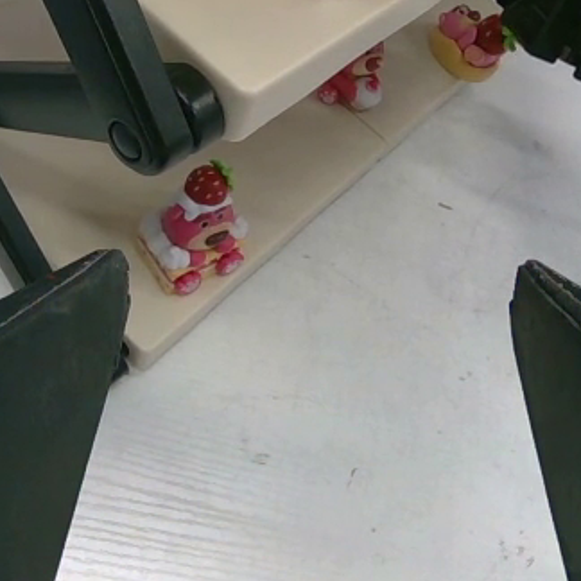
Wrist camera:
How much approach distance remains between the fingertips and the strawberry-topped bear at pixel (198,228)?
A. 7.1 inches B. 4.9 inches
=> B
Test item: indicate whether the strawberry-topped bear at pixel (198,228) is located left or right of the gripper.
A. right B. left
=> B
